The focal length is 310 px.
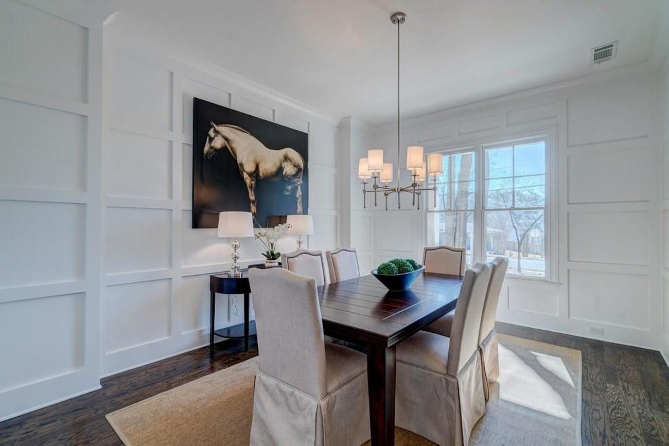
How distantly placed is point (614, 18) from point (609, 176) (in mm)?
1625

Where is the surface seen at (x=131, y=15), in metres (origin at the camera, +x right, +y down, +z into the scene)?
(-1.60, -1.64, 2.47)

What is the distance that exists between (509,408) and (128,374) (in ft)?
9.63

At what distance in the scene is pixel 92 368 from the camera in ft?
7.72

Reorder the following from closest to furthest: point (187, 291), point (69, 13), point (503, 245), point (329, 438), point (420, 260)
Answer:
point (329, 438), point (69, 13), point (187, 291), point (503, 245), point (420, 260)

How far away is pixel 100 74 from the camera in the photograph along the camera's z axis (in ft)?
7.86

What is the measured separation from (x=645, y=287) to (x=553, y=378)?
167cm

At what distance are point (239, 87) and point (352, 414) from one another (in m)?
3.38

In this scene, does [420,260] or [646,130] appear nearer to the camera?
[646,130]

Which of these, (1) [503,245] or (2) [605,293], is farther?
(1) [503,245]

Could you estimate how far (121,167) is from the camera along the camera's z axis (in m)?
2.68

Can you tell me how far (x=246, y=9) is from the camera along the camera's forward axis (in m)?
2.38

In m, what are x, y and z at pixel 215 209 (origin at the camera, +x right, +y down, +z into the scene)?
(-1.24, -0.15, 3.27)

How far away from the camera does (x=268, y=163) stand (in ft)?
12.5

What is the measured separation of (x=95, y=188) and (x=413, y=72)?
3.16 metres

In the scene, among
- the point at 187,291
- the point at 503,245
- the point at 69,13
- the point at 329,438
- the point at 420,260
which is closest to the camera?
the point at 329,438

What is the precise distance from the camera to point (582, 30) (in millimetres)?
2635

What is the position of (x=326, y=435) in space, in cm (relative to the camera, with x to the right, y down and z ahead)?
(-4, 102, 150)

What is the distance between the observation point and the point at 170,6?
2361 mm

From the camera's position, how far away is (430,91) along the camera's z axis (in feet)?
12.7

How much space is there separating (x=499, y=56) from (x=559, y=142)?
1367 millimetres

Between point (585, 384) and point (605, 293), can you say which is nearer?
point (585, 384)

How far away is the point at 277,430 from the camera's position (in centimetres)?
162
